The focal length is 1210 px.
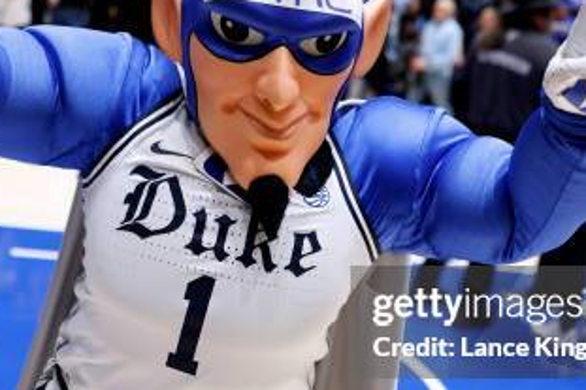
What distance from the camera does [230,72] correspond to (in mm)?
2386

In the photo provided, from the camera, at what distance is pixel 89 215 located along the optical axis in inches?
96.6

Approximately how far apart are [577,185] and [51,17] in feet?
33.5

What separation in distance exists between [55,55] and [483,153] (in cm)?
92

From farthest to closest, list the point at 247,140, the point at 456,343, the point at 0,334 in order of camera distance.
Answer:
the point at 0,334 → the point at 456,343 → the point at 247,140

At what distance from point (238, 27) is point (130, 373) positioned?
2.35 feet

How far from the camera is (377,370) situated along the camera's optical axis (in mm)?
2715

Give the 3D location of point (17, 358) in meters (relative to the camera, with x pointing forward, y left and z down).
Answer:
(5.72, 1.31, 0.78)

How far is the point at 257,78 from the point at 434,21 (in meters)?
10.3

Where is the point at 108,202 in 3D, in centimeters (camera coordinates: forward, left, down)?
(242, 37, 2)

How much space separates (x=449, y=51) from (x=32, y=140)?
10.2 m

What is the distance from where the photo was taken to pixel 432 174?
2.60 meters

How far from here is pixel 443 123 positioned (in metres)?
2.66

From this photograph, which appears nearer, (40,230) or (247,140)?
(247,140)

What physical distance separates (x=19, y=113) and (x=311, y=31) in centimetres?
60

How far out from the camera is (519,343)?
385 centimetres

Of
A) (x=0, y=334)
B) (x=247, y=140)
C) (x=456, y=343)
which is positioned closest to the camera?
(x=247, y=140)

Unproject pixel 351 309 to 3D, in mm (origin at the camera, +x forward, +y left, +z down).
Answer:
(2698, -129, 255)

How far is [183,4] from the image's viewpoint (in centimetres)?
248

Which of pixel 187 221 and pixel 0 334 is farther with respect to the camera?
pixel 0 334

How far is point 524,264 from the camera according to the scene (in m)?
8.33

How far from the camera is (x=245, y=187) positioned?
2.40m
